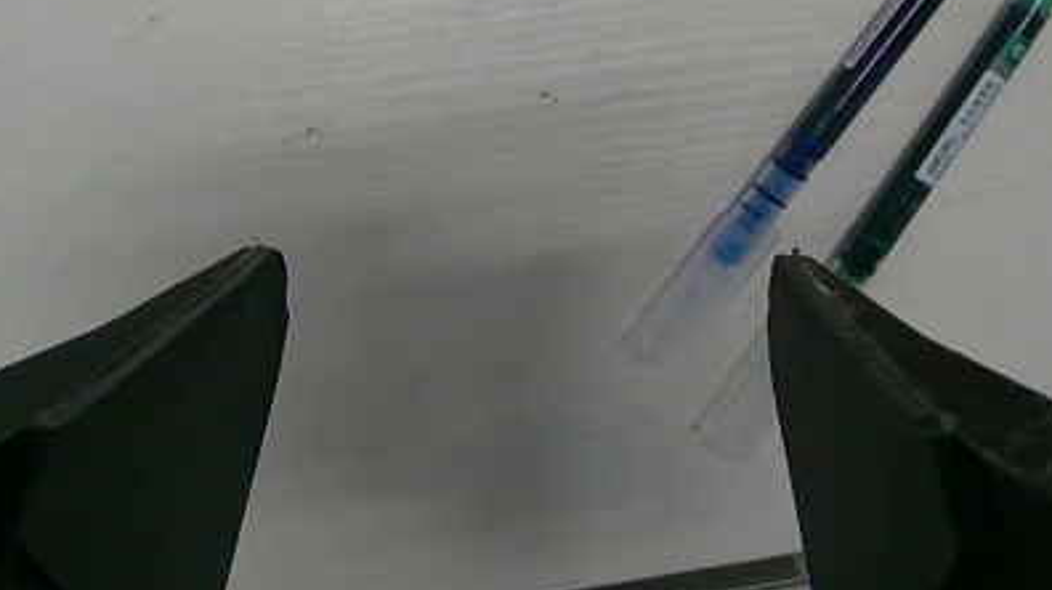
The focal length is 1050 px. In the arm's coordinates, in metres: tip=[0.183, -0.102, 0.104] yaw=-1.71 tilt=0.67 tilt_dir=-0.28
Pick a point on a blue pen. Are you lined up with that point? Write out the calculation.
Blue pen: at (742, 235)
Spot straight below the gripper: (494, 138)
Gap right in the image ≈ 0.059 m
Gap up in the image ≈ -0.023 m
Image right, in the arm's axes = (cos(yaw), sin(yaw)) = (cos(-1.71), sin(-1.71)) = (-0.139, -0.990)
Image up, in the arm's axes = (-sin(yaw), cos(yaw)) = (0.990, -0.139)
Move = gap right · image right + gap up · image up = 0.059 · (-0.139, -0.990) + (-0.023) · (0.990, -0.139) = (-0.031, -0.055) m
Goal = tip + move = (0.183, -0.102) + (-0.031, -0.055) = (0.152, -0.157) m
Distance to move = √((-0.031)² + (-0.055)²) = 0.063 m
Lined up (within 0.02 m)? 0.063 ≥ 0.02, so no
